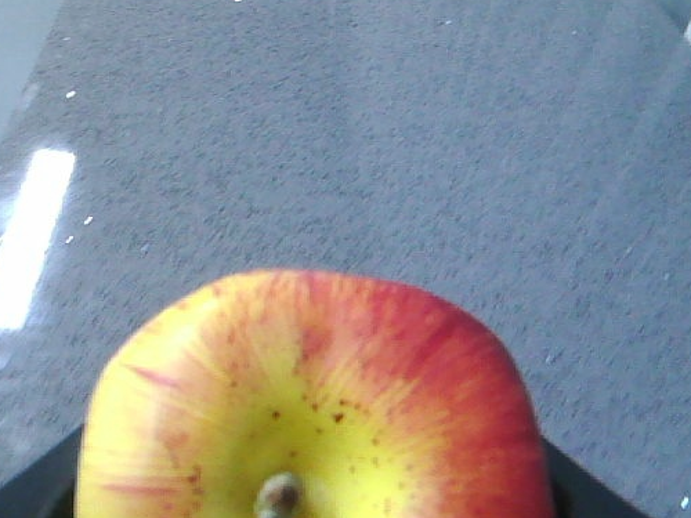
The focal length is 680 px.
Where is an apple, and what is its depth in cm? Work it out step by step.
Location: (311, 468)
Edges: (80, 457), (543, 457)
Size in pixels = 543 - 80 = 463 px
True size ~ 5.7 cm
Distance from the camera = focal length * true size / size in pixels = 680 * 5.7 / 463 = 8.4 cm
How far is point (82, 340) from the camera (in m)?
0.42
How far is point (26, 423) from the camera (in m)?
0.38
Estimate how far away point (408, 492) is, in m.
0.08
